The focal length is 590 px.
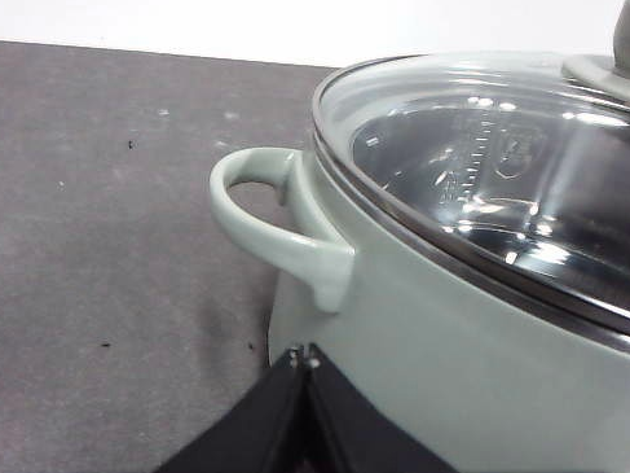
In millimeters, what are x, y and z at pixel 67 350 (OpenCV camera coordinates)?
(-123, 57, 291)

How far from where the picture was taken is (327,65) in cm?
78.7

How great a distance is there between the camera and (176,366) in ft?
0.96

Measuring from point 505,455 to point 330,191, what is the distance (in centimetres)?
9.3

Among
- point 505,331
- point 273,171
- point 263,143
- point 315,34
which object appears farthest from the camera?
point 315,34

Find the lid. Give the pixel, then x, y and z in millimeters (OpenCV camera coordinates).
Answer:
(527, 180), at (123, -32, 345)

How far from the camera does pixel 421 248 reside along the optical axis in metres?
0.16

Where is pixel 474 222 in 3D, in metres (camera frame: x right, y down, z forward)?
(0.095, -0.008, 0.353)

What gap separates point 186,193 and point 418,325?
302 millimetres

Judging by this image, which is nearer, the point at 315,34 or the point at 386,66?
the point at 386,66

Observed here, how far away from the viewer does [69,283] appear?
0.33 metres

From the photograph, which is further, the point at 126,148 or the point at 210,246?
the point at 126,148

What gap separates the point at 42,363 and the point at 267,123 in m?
0.35

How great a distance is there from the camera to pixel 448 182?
13.18 inches

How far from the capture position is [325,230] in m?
0.18

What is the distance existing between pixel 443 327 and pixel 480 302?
0.59 inches

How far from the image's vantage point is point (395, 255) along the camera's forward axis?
16.4 cm

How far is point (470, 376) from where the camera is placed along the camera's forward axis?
164mm
